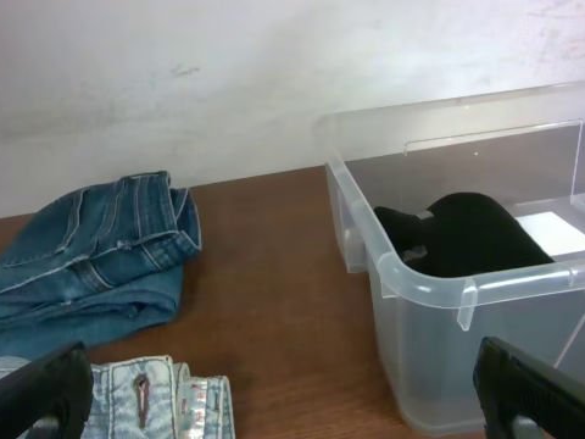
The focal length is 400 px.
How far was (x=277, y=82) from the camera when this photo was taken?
0.564 meters

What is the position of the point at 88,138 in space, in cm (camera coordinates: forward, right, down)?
(55.8, -29.2, -11.6)

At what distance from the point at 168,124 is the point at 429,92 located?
0.395 metres

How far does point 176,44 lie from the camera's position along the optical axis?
520mm

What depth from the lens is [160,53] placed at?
522 mm

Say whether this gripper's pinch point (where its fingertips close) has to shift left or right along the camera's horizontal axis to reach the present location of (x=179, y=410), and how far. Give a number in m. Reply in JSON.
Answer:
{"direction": "left", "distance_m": 0.066}

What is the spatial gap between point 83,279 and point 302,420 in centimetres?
21.9

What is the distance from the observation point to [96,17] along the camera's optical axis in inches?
19.42

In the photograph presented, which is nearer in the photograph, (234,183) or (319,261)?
(319,261)

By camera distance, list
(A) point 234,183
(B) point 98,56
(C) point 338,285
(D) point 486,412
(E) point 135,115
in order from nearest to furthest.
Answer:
(D) point 486,412 → (C) point 338,285 → (B) point 98,56 → (E) point 135,115 → (A) point 234,183

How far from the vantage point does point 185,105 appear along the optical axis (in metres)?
0.558

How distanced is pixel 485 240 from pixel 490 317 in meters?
0.147

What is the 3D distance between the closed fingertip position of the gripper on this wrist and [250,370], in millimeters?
226

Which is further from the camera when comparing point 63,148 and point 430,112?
point 63,148

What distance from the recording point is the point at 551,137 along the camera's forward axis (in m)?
0.424

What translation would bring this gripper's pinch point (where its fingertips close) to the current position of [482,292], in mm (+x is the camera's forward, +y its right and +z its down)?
(71, 82, -4)

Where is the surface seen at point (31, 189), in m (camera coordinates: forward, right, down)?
(0.580, -0.390, -0.045)

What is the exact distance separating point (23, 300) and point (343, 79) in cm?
47.6

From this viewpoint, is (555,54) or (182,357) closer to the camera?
(182,357)

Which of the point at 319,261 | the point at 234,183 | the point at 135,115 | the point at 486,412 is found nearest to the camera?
the point at 486,412

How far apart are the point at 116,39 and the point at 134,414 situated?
46.6cm

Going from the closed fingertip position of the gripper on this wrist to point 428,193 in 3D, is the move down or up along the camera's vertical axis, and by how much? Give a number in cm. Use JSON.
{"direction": "up", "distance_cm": 6.3}

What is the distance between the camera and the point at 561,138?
0.426 m

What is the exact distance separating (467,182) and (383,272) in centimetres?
30.2

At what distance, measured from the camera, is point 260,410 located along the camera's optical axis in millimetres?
274

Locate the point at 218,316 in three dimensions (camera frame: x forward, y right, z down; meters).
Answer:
(0.360, -0.067, 0.088)

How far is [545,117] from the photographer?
0.412m
